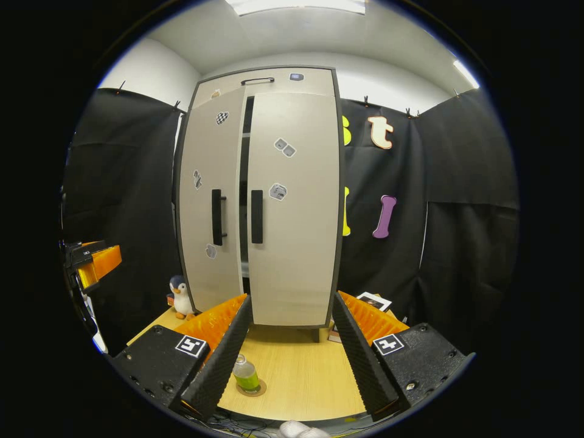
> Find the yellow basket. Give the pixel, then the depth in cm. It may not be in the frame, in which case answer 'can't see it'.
can't see it
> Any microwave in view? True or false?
False
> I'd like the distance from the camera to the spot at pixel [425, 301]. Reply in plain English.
Somewhere near 93.0 centimeters.
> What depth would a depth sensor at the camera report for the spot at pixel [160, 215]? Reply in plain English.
Roughly 97.0 centimeters.
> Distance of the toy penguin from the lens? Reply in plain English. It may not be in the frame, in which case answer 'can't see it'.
Looks like 64.0 centimeters.
